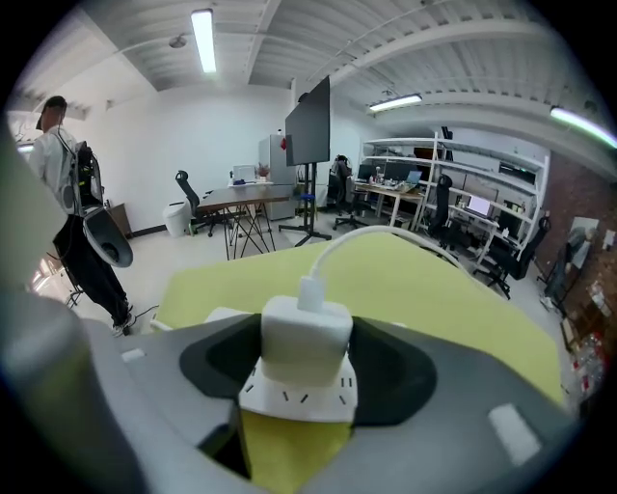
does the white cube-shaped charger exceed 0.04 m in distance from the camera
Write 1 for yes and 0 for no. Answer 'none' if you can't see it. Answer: 1
